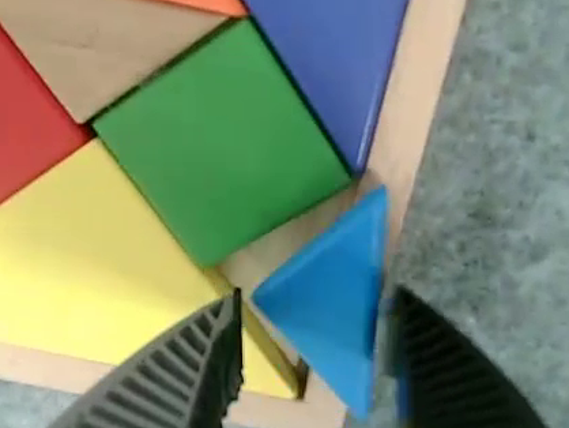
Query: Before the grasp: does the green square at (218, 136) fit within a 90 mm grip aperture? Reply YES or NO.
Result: YES
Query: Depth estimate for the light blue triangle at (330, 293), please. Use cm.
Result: Maybe 11.7 cm.
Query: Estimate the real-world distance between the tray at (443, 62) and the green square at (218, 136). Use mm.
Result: Looks like 43 mm.
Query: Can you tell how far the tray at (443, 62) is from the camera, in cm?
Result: Estimated at 10.9 cm.
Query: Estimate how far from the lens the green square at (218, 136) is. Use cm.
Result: Around 11.4 cm.
